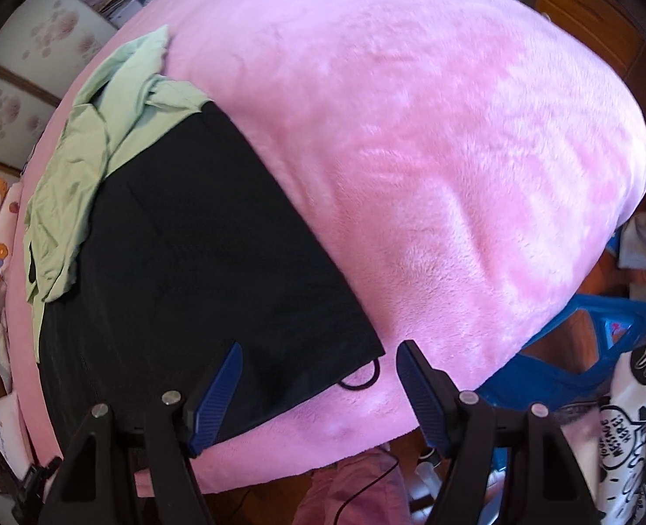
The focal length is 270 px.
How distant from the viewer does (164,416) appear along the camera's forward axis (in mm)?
61

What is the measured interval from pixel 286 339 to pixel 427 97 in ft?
0.535

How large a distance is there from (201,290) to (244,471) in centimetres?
13.7

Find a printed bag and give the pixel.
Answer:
(629, 418)

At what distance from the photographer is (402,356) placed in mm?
105

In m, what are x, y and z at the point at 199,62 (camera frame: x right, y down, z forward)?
(-0.131, -0.217, 0.207)

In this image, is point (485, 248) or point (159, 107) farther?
point (159, 107)

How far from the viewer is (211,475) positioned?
0.148m

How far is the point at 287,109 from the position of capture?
162 millimetres

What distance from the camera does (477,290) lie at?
4.88 inches

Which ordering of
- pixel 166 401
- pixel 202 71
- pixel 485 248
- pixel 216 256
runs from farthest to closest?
pixel 202 71 → pixel 216 256 → pixel 485 248 → pixel 166 401

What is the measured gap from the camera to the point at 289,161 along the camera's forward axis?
0.156 metres

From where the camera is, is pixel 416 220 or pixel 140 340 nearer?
pixel 416 220

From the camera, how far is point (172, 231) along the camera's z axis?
0.169 m

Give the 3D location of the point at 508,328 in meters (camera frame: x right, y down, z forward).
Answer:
(0.110, 0.038, 0.128)

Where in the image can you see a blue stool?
(590, 339)

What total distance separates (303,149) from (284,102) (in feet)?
0.156

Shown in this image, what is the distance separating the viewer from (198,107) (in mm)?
182
